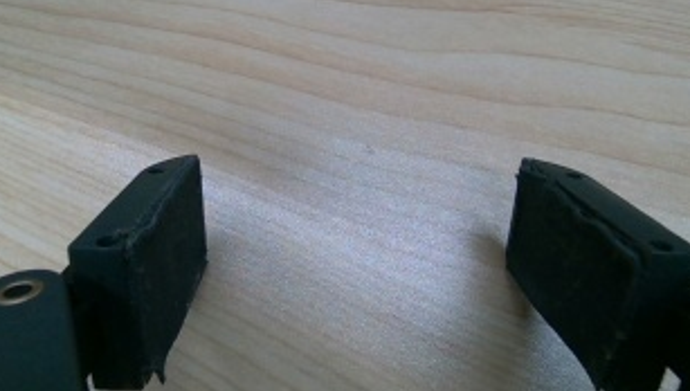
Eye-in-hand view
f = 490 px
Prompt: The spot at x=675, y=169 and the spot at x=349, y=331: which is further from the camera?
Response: The spot at x=675, y=169

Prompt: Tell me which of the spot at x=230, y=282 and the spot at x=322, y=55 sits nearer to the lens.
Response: The spot at x=230, y=282

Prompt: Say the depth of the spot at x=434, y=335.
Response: 10.4 cm

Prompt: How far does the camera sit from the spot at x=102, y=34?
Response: 13.4 cm

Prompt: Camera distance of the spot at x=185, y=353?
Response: 9.9 cm

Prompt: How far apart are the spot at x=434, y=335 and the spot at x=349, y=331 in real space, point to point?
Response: 1.8 cm

